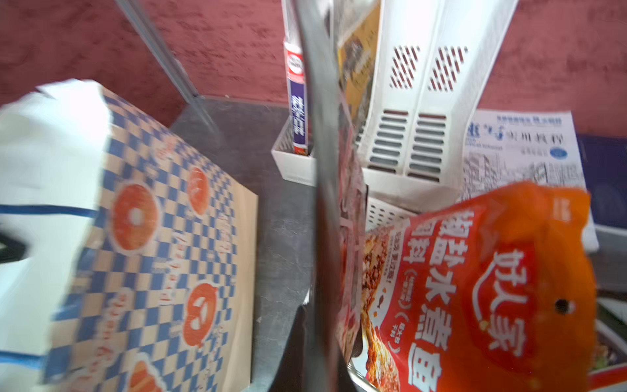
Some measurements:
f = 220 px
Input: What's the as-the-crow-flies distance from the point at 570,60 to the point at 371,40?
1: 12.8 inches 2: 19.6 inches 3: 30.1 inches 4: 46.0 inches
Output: 1
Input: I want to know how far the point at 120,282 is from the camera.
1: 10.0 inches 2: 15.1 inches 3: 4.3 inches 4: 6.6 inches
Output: 4
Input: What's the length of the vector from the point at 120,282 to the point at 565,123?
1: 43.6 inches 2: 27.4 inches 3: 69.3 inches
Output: 2
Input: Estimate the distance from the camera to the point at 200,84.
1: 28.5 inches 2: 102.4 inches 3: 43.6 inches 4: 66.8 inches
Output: 1
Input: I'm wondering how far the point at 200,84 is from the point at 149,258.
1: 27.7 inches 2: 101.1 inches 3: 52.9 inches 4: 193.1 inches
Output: 1
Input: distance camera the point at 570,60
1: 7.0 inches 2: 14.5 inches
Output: 2
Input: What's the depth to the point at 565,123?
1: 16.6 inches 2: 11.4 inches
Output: 1
